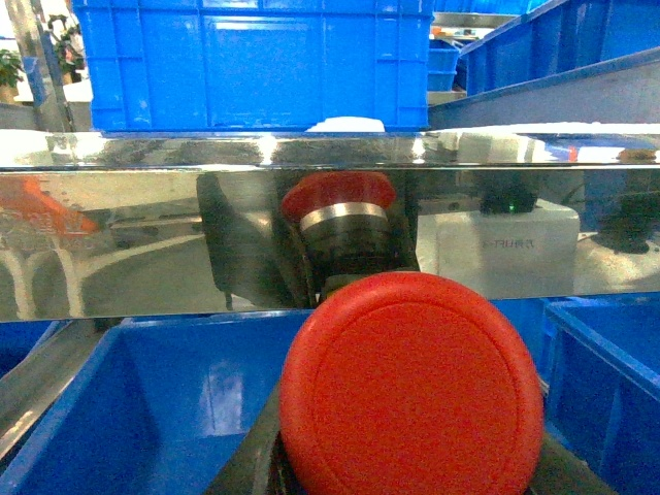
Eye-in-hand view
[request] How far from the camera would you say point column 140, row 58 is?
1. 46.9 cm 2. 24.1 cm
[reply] 1
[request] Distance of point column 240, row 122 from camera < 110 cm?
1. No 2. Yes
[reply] 2
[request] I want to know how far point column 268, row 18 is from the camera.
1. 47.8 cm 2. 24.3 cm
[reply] 1
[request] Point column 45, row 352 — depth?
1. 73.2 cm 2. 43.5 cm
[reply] 1
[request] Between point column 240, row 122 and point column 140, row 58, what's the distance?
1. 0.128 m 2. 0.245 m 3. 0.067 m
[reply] 1
